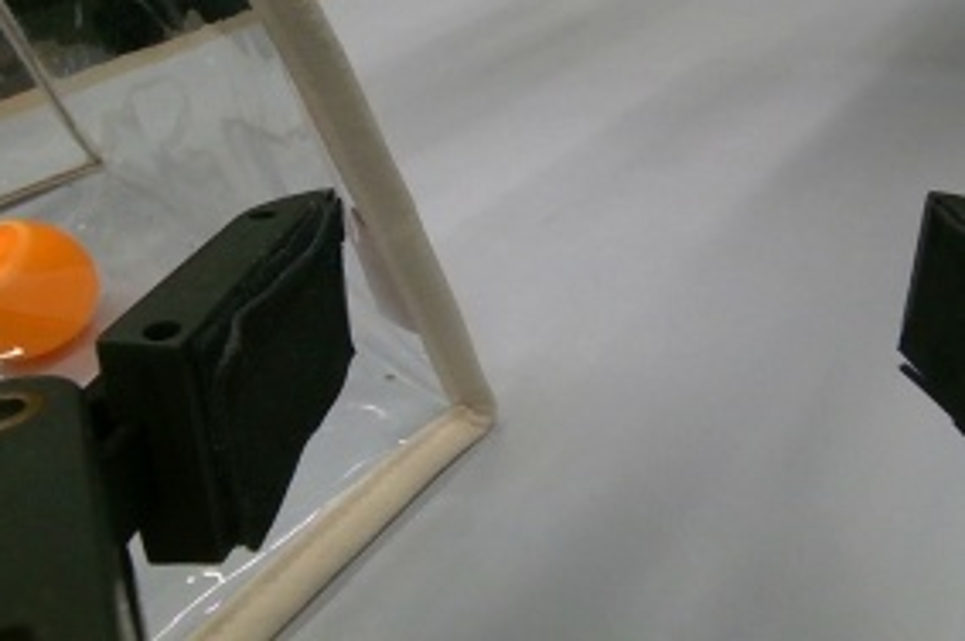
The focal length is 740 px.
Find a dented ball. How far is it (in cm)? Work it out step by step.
Pixel: (15, 288)
Endpoints: (13, 219), (13, 363)
Apparent span = 363 - 219 = 144 px
Physical span ≈ 4.1 cm
Distance from the camera = focal length * physical span / apparent span = 740 * 4.1 / 144 = 21.1 cm
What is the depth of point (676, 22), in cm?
40.8
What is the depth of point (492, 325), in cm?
21.8
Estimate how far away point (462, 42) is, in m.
0.407
